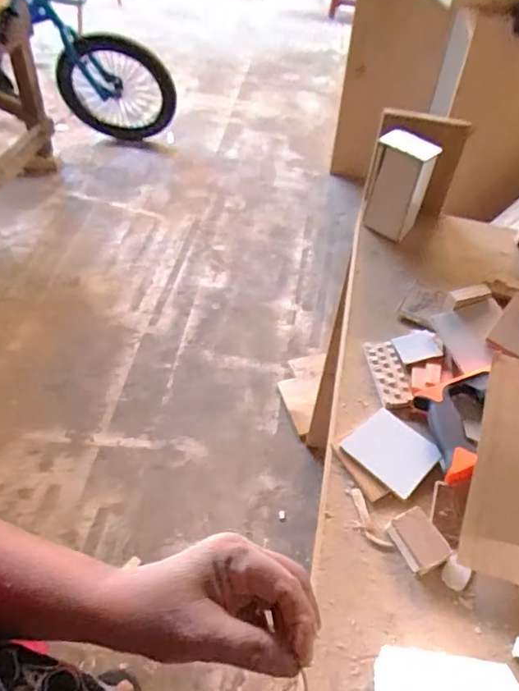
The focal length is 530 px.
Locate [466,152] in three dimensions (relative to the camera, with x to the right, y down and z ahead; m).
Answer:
(0.786, -0.729, 1.981)

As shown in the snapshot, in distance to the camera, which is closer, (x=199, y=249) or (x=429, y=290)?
(x=429, y=290)

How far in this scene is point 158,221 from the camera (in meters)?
2.27

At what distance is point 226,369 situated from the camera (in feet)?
5.87

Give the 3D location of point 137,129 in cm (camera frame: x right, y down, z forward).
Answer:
(-58.3, -104.2, 266.3)

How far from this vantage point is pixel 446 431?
571 millimetres

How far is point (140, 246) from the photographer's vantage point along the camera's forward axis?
86.99 inches

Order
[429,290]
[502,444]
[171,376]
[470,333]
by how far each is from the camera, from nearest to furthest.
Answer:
[502,444] → [470,333] → [429,290] → [171,376]

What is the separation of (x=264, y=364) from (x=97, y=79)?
1.56m

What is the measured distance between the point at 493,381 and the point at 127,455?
119.1 centimetres

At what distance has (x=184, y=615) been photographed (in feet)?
0.94

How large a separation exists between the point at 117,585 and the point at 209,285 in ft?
5.90

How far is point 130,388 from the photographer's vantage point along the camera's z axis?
5.648 feet

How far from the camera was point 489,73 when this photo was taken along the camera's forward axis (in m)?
1.74

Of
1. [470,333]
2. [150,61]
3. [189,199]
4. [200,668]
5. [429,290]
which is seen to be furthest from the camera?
[189,199]

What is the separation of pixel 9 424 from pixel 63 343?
34.8 cm

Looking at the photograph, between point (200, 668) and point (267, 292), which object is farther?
point (267, 292)

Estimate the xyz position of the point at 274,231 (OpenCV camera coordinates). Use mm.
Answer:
(70, -488, 2306)

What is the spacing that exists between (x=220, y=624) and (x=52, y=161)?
2736mm

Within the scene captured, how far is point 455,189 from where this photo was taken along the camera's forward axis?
6.972 ft

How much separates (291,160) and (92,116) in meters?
0.97

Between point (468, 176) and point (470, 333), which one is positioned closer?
point (470, 333)

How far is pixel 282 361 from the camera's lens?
181.7 centimetres
